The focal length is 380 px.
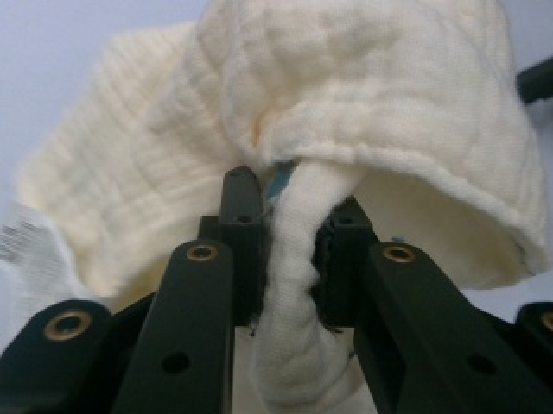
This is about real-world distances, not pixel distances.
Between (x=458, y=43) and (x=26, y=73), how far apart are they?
0.706ft

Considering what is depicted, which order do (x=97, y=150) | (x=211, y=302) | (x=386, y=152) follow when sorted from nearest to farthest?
1. (x=211, y=302)
2. (x=386, y=152)
3. (x=97, y=150)

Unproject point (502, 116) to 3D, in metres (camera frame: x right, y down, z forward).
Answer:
(0.052, -0.021, 0.090)

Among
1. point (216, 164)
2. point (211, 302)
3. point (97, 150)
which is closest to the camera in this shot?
point (211, 302)

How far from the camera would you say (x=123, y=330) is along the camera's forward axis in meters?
0.063

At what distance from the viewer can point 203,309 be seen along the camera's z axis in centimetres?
6.0

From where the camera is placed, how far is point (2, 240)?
0.158m

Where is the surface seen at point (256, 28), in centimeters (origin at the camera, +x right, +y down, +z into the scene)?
(-0.5, -4.6, 9.6)

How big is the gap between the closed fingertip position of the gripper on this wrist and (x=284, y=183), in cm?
1.9

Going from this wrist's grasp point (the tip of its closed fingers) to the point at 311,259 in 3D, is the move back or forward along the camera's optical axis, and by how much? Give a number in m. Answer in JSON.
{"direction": "back", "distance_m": 0.024}

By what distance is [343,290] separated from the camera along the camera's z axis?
0.281 ft

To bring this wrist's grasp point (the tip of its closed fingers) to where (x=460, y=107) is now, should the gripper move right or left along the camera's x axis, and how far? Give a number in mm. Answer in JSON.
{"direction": "right", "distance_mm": 39}

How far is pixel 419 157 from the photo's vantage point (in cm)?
8.5

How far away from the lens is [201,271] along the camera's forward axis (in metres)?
0.070

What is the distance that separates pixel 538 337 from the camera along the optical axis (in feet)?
0.200

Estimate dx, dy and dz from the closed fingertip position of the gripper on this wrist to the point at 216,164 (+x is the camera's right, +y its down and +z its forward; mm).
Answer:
(-24, -17, 16)

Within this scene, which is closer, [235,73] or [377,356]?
[377,356]

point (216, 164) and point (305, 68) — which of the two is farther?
point (216, 164)

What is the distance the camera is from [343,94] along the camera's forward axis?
93 millimetres

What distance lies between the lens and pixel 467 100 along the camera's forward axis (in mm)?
88

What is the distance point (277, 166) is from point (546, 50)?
242 millimetres

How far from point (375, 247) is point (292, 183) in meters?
0.024

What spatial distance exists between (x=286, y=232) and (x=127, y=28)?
0.656 feet

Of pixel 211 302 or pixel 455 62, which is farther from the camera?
pixel 455 62

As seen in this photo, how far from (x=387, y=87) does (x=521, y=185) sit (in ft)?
0.129

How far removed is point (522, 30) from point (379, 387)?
0.276 metres

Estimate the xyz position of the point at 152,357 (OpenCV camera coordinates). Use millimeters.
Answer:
(-17, 21, 51)
